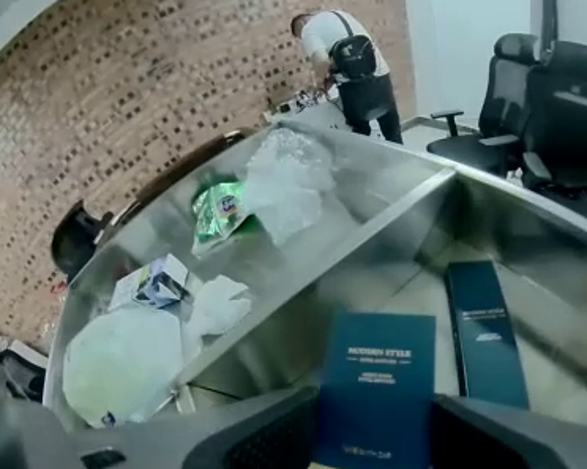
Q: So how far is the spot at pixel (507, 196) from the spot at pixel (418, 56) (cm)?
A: 301.8 centimeters
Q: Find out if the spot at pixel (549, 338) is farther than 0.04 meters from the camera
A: yes
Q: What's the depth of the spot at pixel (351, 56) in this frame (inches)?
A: 47.6 inches
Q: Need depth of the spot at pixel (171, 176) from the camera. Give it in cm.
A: 62.8 centimeters
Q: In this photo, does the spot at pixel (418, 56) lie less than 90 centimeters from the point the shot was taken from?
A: no
